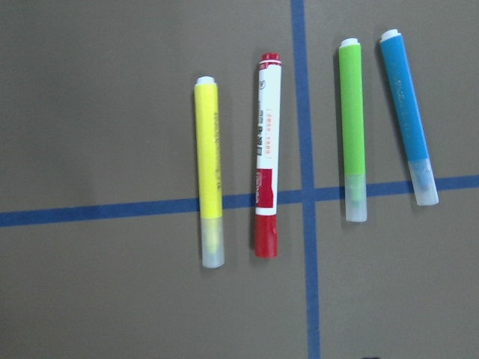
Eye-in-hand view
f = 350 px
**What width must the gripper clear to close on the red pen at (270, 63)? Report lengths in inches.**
0.6

